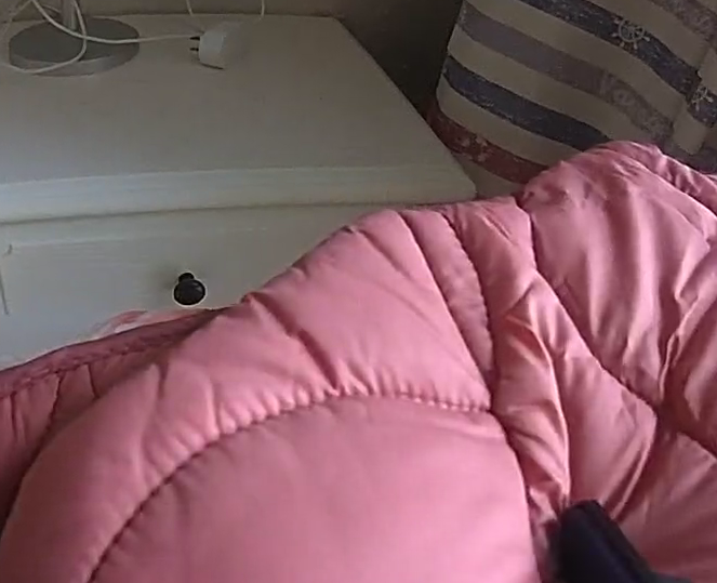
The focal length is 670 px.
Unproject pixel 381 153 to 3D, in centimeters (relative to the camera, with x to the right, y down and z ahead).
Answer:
(2.3, -12.9, 61.7)

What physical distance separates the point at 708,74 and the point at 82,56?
0.607 m

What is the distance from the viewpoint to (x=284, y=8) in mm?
816

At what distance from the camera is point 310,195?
0.559 m

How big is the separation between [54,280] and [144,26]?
35.9 centimetres

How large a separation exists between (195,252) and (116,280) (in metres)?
0.072

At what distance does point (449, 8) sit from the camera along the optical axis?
0.889 meters

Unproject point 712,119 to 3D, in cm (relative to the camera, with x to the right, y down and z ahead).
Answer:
(30.8, -15.0, 50.6)

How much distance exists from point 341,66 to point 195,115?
0.709ft

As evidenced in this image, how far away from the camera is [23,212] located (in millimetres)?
467

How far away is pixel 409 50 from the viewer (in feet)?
2.997

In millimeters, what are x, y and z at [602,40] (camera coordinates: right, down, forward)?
(246, -247, 598)

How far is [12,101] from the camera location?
56.1cm

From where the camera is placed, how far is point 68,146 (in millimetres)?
522

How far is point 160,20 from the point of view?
733 mm

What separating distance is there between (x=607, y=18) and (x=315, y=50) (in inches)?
13.42

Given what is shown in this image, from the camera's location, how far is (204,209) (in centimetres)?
52.7

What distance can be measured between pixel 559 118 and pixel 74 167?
1.524 ft
